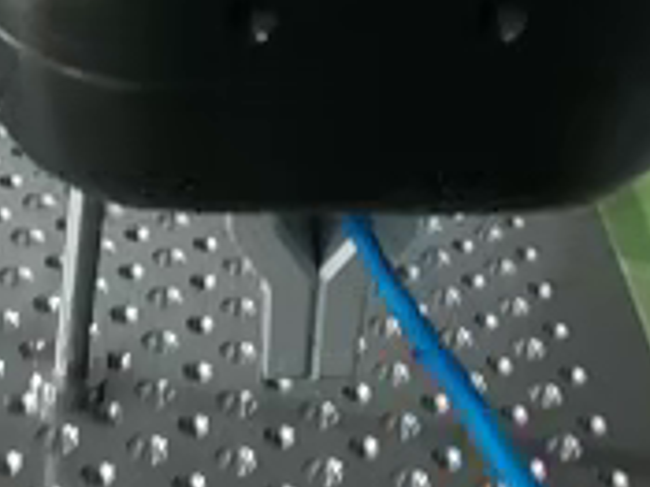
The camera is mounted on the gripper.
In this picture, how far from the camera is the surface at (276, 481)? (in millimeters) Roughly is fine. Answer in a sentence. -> From the lens, the surface at (276, 481) is about 247 mm away.
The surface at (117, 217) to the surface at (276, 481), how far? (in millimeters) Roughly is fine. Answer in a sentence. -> The Euclidean distance from the surface at (117, 217) to the surface at (276, 481) measures 113 mm.
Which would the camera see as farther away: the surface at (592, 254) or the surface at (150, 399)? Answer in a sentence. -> Of the pair the surface at (592, 254) and the surface at (150, 399), the one farther out is the surface at (592, 254).
